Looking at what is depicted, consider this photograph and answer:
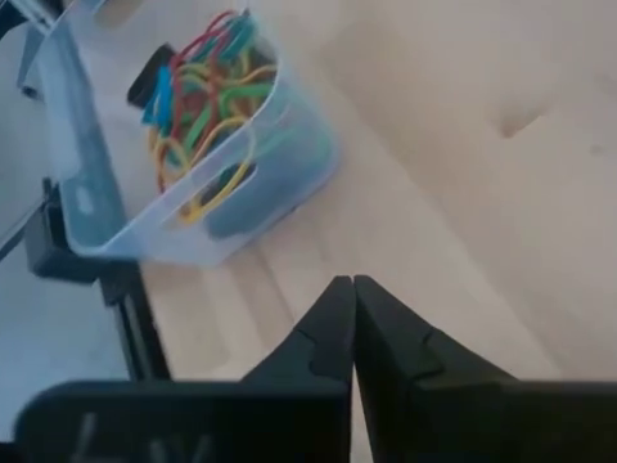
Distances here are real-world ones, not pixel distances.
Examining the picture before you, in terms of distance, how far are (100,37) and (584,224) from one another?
0.449 metres

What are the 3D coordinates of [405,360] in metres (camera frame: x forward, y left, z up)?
(0.067, -0.016, -0.021)

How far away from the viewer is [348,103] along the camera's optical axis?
248mm

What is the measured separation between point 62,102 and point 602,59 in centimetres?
31.7

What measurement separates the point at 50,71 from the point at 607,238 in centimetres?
34.2

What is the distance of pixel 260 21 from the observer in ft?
1.004

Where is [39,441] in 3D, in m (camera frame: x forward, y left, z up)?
(0.035, 0.023, -0.018)

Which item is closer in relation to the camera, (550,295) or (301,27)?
(550,295)

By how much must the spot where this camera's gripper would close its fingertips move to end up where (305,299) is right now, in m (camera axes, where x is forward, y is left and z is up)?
(0.119, 0.014, -0.018)

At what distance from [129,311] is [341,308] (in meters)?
0.246

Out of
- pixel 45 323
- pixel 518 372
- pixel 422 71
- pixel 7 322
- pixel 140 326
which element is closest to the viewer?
pixel 518 372

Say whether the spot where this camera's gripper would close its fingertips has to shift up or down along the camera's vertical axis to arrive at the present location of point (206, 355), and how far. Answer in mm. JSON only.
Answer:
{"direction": "down", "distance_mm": 56}

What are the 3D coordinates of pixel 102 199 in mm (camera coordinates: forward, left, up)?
(321, 158, 24)

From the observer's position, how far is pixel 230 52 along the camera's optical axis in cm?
25.3

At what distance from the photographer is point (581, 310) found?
0.165 meters

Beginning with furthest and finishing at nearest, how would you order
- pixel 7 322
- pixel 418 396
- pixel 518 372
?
pixel 7 322
pixel 518 372
pixel 418 396

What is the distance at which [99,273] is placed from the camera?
0.289 meters

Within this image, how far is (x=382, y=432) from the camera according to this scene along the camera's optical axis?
0.080 m

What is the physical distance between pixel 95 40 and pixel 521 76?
405 millimetres

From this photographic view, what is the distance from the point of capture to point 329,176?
0.240 m

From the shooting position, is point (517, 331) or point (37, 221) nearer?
point (517, 331)

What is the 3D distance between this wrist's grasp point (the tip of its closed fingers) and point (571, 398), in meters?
0.076

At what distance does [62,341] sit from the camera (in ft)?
4.789

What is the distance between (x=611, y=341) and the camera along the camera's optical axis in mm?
158

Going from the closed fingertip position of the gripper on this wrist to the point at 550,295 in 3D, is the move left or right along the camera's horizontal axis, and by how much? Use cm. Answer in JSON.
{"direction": "right", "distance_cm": 8.9}

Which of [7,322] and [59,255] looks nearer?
[59,255]

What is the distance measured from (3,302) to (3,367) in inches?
10.59
